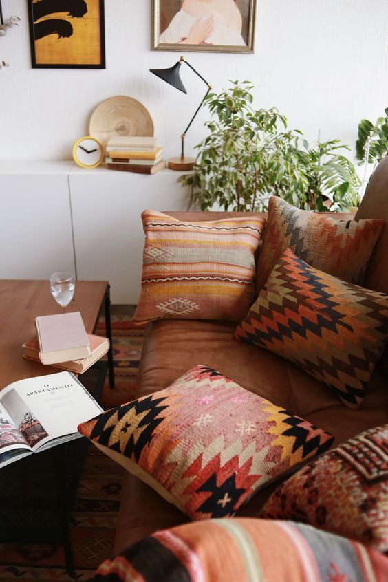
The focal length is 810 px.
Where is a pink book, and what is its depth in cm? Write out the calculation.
Location: (62, 338)
Opposite edges: (35, 326), (91, 351)
Apparent size = √((91 - 35)² + (351 - 326)²) = 61 px
Physical size ≈ 17.9 cm
Depth = focal length × physical size / apparent size = 810 × 17.9 / 61 = 237.7 cm
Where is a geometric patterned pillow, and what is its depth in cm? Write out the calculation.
Location: (206, 442)
Opposite edges: (78, 430), (326, 448)
Apparent size = √((326 - 78)² + (448 - 430)²) = 249 px
Physical size ≈ 59.4 cm
Depth = focal length × physical size / apparent size = 810 × 59.4 / 249 = 193.2 cm
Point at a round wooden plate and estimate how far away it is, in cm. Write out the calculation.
Location: (120, 119)
Opposite edges: (89, 122), (150, 116)
Apparent size = √((150 - 89)² + (122 - 116)²) = 61 px
Physical size ≈ 26.5 cm
Depth = focal length × physical size / apparent size = 810 × 26.5 / 61 = 351.9 cm
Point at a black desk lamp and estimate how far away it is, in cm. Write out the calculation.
Location: (178, 84)
Opposite edges: (181, 56), (185, 169)
Apparent size = √((185 - 181)² + (169 - 56)²) = 113 px
Physical size ≈ 46.0 cm
Depth = focal length × physical size / apparent size = 810 × 46.0 / 113 = 329.7 cm
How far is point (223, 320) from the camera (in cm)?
264.8
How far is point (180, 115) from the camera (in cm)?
353.2
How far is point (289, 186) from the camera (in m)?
3.20
